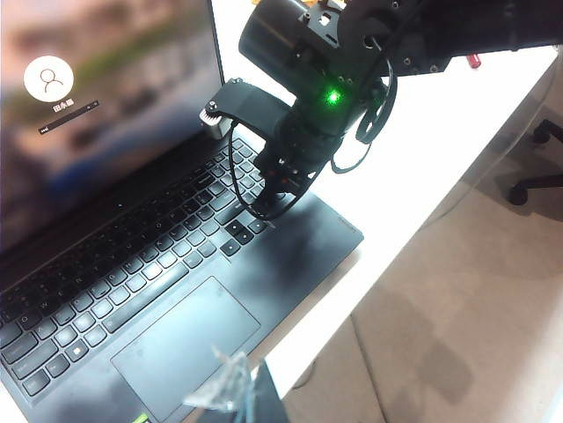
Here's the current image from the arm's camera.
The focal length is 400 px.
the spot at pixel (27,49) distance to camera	31.4 cm
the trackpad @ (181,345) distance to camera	38.1 cm
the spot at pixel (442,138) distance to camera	59.4 cm
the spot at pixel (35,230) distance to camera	40.7 cm
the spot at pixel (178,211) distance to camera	46.1 cm
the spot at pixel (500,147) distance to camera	166.3 cm
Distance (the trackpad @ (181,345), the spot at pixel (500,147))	166.1 cm
